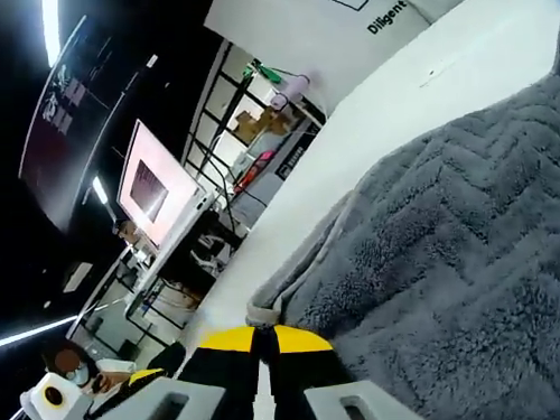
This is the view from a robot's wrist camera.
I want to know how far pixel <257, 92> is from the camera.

10.8 ft

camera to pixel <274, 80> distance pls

7.1 ft

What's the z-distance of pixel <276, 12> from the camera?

6.1 ft

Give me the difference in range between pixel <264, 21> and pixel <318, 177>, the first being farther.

5.1 ft

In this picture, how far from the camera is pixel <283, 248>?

1.0 ft

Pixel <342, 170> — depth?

1.1 ft

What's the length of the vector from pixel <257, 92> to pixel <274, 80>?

4.2 ft

